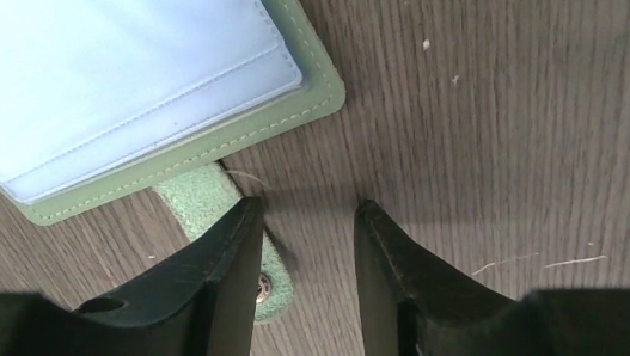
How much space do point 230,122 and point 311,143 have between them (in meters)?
0.024

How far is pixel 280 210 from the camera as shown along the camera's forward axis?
15.3cm

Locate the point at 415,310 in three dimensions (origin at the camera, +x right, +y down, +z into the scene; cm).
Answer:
(1.3, 1.8, 7.0)

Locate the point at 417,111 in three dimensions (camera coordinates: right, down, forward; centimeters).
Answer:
(2.6, -1.7, 12.8)

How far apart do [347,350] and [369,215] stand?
0.087 metres

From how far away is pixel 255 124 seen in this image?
0.125 meters

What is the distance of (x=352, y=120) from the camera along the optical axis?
131 mm

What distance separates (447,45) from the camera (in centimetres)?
11.7

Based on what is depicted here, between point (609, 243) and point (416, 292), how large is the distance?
0.098 metres

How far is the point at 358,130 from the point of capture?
13.3 centimetres

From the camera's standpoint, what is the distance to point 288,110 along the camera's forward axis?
4.85 inches

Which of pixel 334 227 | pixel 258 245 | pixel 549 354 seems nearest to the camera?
pixel 549 354

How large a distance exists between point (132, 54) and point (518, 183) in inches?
4.07

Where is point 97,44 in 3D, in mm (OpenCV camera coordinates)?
(-49, -30, 114)

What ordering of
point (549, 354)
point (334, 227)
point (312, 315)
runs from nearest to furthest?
point (549, 354) < point (334, 227) < point (312, 315)

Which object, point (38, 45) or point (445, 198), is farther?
point (445, 198)

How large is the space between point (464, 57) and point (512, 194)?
0.145ft

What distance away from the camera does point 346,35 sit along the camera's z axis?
0.117 meters

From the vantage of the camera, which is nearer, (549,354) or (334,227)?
(549,354)

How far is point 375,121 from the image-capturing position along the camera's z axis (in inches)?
5.15

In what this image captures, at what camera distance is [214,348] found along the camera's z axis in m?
0.079

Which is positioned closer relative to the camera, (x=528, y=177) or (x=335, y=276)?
(x=528, y=177)

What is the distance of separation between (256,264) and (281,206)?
1.02 inches
